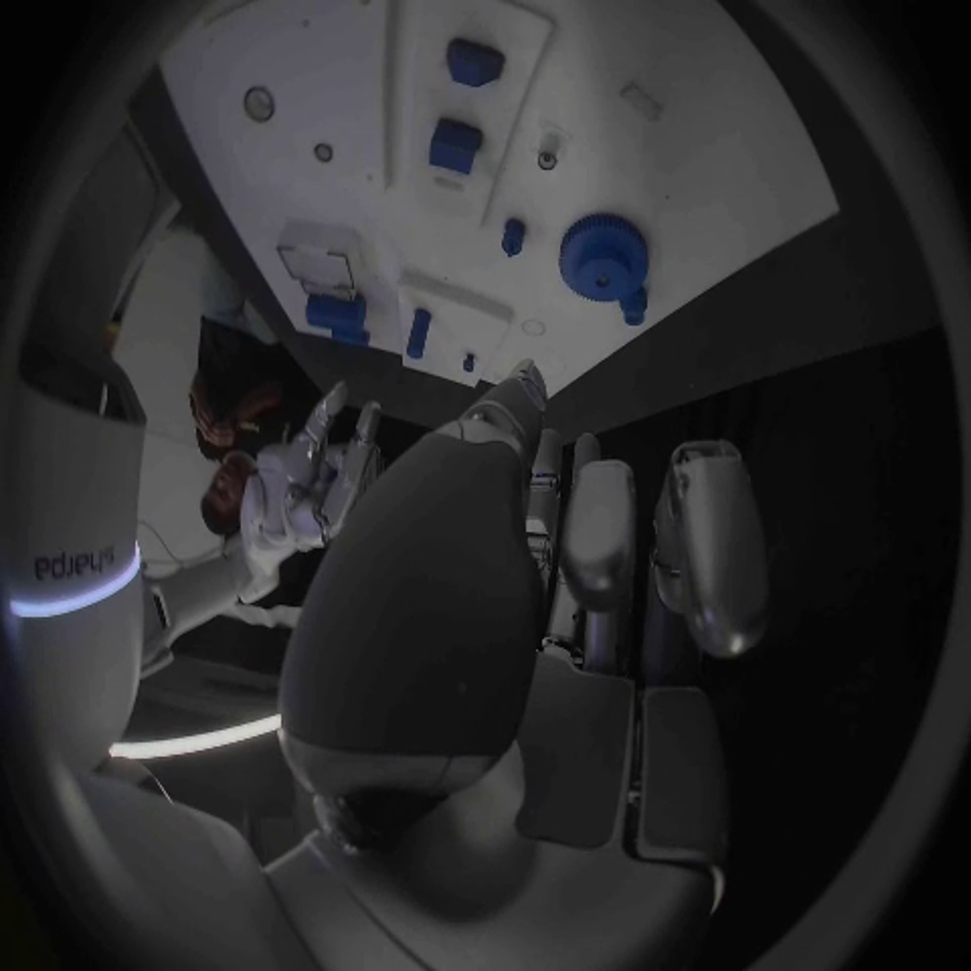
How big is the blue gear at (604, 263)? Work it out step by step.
Real size: about 4.7 cm
Opposite edges: (604, 215), (604, 300)
Size in pixels = 300 - 215 = 85 px
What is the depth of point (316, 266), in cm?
18.0
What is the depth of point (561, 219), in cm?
14.1
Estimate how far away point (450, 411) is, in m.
0.544
